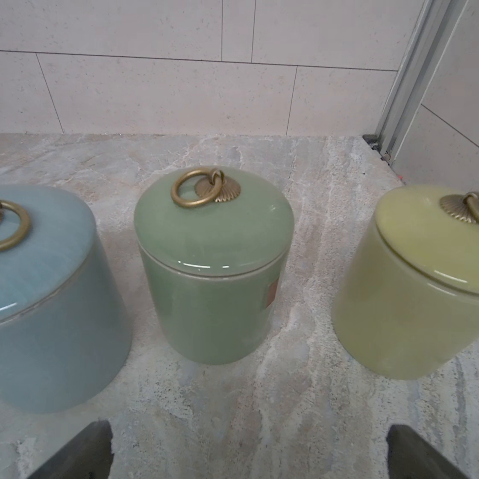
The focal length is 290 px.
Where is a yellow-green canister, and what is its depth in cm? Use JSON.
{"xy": [449, 264], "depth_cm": 12.7}
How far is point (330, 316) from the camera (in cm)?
21.6
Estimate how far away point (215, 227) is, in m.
0.127
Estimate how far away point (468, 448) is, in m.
0.164
